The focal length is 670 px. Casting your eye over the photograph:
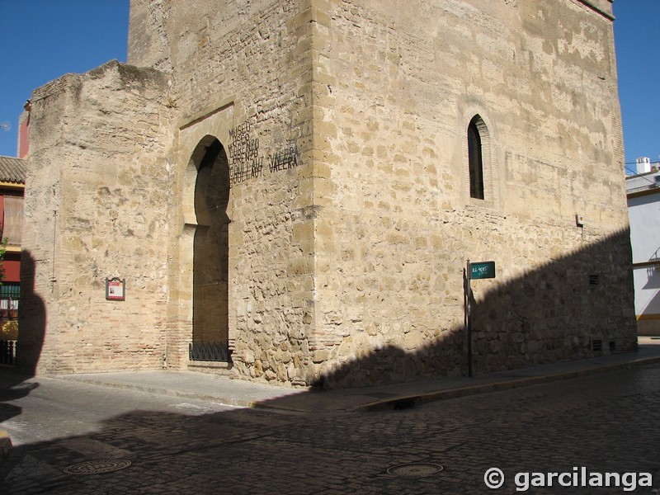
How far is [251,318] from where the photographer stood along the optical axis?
11.3 m

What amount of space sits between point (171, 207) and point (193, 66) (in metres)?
2.98

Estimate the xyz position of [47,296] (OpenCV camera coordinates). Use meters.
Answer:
(-5.54, 0.96, 13.12)

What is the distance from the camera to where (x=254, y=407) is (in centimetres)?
888

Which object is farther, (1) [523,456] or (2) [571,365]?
(2) [571,365]

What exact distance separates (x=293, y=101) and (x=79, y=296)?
5890 millimetres

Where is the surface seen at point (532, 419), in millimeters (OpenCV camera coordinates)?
(2295, 1949, 7574)

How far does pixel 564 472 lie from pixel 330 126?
22.3 feet

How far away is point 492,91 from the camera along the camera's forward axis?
13.8 meters

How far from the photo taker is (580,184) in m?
16.0

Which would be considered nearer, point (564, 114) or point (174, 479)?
point (174, 479)

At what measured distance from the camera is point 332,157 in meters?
10.5

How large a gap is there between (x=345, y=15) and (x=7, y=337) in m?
16.2

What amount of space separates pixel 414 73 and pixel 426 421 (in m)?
6.86

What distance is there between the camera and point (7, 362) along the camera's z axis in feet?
52.6

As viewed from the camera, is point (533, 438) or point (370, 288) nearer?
point (533, 438)

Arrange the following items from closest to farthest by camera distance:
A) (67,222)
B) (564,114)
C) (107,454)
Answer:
(107,454), (67,222), (564,114)

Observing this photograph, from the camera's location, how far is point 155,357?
45.8 feet

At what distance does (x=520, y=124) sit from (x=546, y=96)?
148 centimetres

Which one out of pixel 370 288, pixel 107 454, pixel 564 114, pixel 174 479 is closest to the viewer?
pixel 174 479

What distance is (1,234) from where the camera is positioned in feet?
73.6

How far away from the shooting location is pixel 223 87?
12617 mm

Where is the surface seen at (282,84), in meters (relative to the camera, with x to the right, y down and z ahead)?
(-0.78, -2.69, 11.05)
